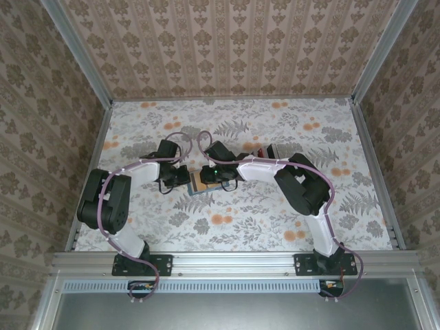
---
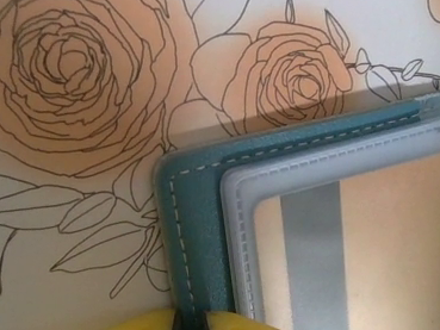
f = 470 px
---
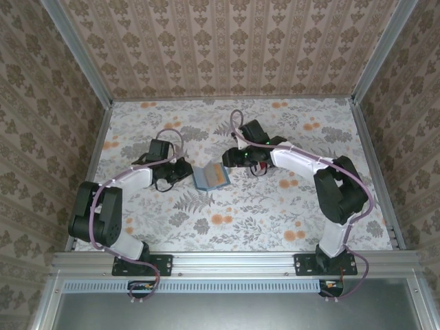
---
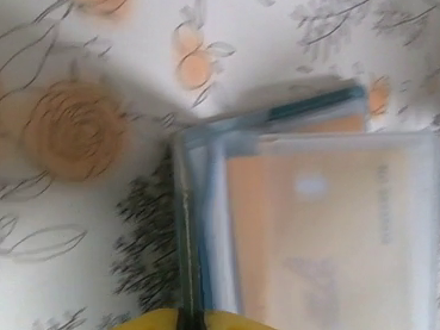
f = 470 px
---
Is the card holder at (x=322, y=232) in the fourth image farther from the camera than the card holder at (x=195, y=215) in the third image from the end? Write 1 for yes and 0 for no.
1

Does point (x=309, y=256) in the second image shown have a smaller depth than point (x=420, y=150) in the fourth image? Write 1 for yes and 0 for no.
1

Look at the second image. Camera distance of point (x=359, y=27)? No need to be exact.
10 centimeters.

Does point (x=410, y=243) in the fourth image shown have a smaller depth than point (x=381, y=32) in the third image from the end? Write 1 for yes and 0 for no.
0

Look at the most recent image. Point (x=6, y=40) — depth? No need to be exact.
11 centimeters.

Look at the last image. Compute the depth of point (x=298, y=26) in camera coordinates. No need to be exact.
17 centimeters.

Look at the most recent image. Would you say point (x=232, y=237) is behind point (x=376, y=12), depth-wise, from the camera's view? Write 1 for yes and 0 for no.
0

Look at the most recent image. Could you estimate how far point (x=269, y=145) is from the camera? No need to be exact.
15 centimeters.

